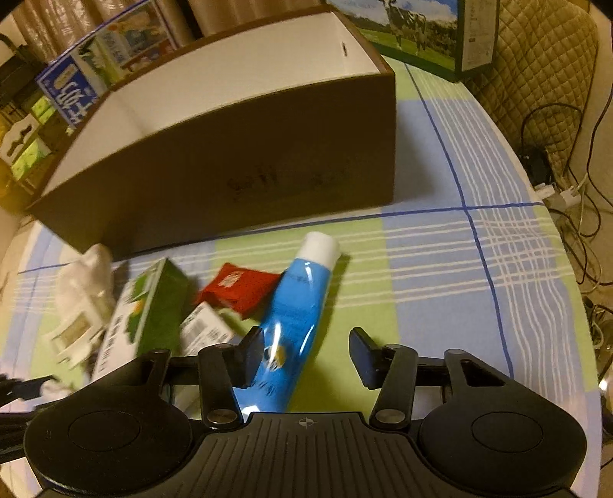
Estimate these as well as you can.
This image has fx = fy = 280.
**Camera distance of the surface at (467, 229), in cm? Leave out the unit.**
20

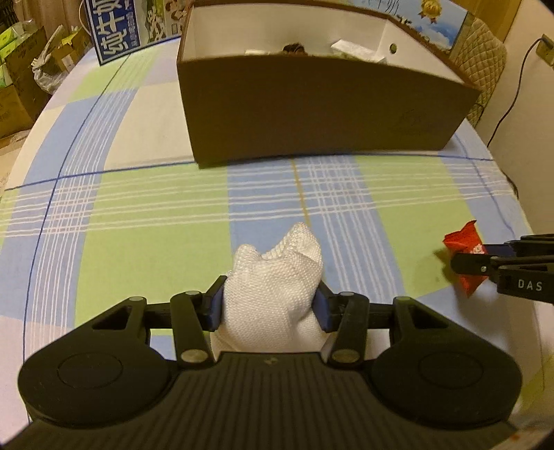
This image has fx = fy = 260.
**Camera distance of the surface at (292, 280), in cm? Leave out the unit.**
12

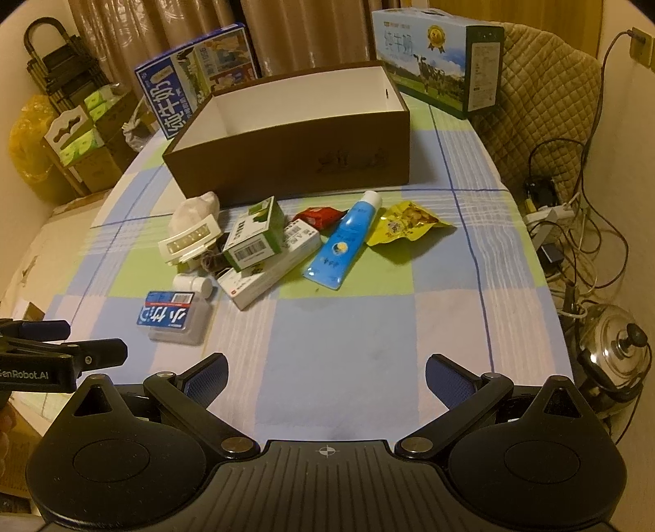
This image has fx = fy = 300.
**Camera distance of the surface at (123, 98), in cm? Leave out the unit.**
105

